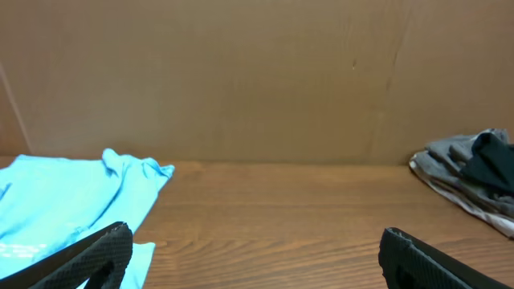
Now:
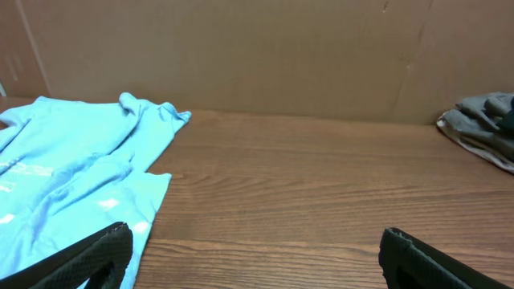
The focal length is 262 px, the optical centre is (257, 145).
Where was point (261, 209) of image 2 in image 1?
[244, 277]
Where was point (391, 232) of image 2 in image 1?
on the gripper
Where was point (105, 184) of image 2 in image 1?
hidden
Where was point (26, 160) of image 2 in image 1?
[6, 238]
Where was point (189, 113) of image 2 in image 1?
[172, 167]
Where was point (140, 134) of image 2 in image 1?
[124, 196]
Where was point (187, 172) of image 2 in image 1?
[171, 239]
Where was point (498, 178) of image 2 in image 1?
[465, 223]
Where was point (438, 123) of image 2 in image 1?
[411, 164]
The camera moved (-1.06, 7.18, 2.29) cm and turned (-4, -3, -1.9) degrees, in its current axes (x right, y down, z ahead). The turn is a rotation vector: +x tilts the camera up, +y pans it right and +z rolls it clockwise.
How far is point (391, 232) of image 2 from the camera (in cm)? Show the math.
Match in image 1: it moves with the camera, so can't triangulate
Depth ≈ 8.9 cm
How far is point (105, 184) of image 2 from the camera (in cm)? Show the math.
Match in image 1: hidden, so can't triangulate
Depth ≈ 33.2 cm
